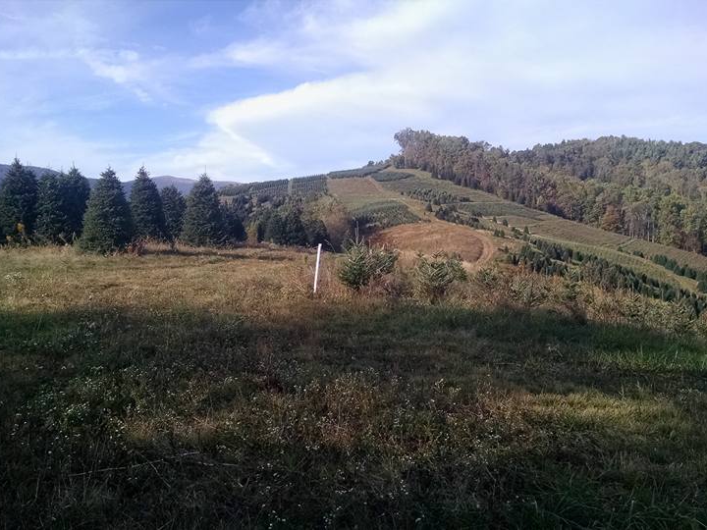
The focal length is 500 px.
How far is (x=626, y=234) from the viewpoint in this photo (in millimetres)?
74924

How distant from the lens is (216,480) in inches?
111

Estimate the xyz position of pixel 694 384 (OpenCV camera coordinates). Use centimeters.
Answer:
(332, 116, 485)

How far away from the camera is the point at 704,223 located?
6858cm

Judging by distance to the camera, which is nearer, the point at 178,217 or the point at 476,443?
the point at 476,443

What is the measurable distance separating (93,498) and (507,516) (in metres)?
2.15

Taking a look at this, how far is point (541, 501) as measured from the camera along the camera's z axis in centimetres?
272

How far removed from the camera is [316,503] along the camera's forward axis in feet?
8.76

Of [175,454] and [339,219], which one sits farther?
[339,219]

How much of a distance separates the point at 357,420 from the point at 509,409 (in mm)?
1214

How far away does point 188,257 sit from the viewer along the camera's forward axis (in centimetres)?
1560

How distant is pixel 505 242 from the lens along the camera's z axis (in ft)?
146

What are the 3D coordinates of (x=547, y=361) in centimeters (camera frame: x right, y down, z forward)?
(208, 104, 534)

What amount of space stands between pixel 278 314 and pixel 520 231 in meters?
56.8

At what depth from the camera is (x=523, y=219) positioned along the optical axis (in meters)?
68.2

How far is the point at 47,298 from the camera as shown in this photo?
24.9 feet

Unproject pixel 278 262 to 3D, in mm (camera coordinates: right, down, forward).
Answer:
(-2366, -76, 15615)

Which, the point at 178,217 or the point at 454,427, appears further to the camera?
the point at 178,217

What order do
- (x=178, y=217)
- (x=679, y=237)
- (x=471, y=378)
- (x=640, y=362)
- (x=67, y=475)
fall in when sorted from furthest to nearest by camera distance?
(x=679, y=237), (x=178, y=217), (x=640, y=362), (x=471, y=378), (x=67, y=475)

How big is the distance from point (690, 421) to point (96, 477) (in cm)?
420

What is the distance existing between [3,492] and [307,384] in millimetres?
2139

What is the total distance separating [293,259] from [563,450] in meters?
15.1

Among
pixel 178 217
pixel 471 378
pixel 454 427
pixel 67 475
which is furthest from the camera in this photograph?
pixel 178 217
